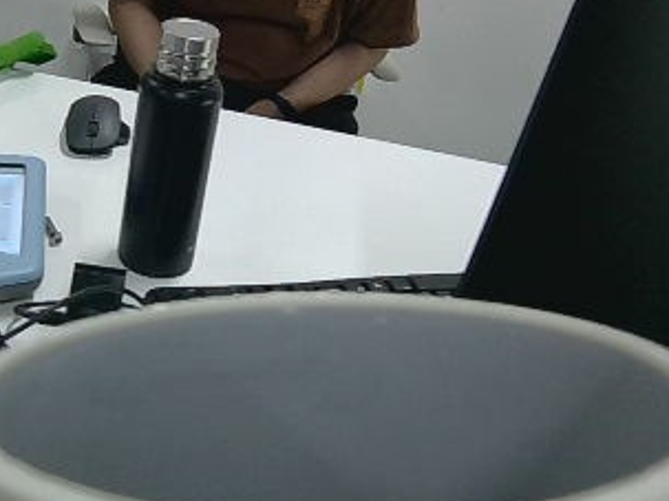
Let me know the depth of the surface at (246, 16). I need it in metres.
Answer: Maybe 1.553 metres.
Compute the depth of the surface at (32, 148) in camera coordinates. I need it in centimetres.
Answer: That's 105.2 centimetres.
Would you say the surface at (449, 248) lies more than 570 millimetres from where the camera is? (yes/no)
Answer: Yes.
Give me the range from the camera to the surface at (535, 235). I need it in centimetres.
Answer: 58.5 centimetres, roughly.
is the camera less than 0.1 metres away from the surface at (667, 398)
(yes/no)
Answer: No.
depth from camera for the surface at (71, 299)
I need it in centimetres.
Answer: It's roughly 77.5 centimetres from the lens.
